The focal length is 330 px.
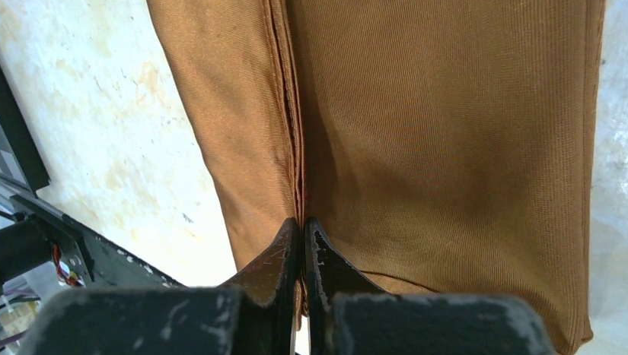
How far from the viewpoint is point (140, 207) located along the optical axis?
0.27 metres

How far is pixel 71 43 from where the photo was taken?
0.763 feet

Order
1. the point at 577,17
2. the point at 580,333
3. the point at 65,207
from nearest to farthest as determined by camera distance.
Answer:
the point at 577,17 → the point at 580,333 → the point at 65,207

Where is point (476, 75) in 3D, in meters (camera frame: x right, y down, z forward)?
(0.050, -0.032, 0.102)

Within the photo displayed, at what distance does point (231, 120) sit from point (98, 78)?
0.14 m

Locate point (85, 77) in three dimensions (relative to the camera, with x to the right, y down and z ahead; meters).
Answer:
(-0.169, -0.074, 0.240)

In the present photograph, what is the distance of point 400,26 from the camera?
0.11 m

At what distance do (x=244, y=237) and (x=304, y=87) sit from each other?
0.10m

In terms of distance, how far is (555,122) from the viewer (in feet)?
0.31

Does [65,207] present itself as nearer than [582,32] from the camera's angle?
No

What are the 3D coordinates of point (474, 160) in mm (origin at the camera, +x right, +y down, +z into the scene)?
(55, -6, 112)

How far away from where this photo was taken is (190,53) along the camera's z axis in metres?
0.16

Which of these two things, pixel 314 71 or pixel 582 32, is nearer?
pixel 582 32

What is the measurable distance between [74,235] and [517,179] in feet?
1.47

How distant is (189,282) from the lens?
279 mm

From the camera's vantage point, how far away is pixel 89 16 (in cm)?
20.8

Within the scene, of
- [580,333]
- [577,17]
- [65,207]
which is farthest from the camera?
[65,207]

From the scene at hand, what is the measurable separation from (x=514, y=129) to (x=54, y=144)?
391mm

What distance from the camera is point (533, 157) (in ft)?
0.33

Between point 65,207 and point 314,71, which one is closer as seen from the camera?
point 314,71

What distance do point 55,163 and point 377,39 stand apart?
37.5cm

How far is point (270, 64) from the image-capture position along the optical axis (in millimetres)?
134

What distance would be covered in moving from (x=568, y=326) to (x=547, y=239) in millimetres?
33
